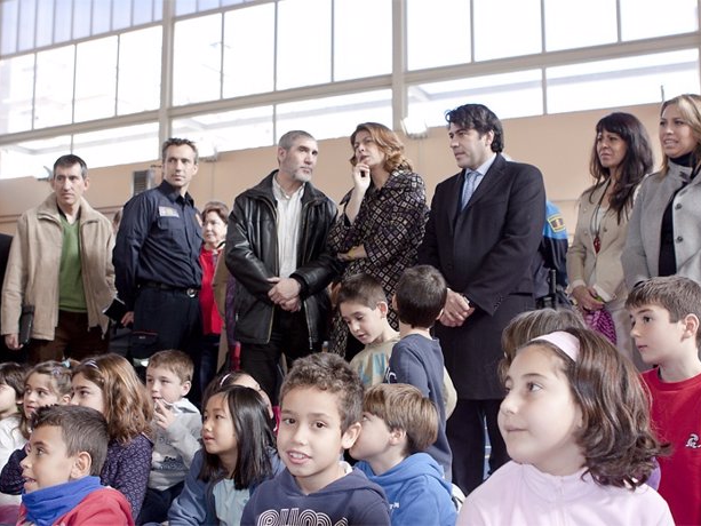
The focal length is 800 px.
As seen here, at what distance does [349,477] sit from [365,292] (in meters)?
1.14

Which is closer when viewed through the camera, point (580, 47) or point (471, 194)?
point (471, 194)

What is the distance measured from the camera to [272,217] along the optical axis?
3.87 m

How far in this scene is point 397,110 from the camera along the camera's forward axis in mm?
9401

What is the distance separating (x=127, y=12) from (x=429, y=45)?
4.89m

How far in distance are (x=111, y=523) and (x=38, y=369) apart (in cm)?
147

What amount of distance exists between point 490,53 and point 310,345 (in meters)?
6.31

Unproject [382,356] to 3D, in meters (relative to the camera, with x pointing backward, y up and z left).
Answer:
(-3.08, -0.36, -0.12)

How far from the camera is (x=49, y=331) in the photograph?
14.9 ft

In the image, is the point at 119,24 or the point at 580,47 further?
the point at 119,24

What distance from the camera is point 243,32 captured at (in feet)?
35.5

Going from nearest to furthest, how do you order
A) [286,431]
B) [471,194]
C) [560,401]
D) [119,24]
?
[560,401], [286,431], [471,194], [119,24]

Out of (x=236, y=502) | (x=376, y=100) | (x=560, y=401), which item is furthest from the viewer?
(x=376, y=100)

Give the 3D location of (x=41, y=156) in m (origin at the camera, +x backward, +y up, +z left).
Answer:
(-12.17, 1.63, 4.72)

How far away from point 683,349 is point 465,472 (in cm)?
108

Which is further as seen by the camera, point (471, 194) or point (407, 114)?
point (407, 114)

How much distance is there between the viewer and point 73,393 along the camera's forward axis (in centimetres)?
319

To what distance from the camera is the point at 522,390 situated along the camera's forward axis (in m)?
1.52

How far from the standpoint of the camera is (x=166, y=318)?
14.0ft

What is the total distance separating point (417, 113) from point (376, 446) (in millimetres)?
7140

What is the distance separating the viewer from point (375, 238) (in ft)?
11.5

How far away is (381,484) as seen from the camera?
8.00 ft

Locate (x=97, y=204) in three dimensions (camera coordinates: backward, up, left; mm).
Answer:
(-11185, 827, 3548)
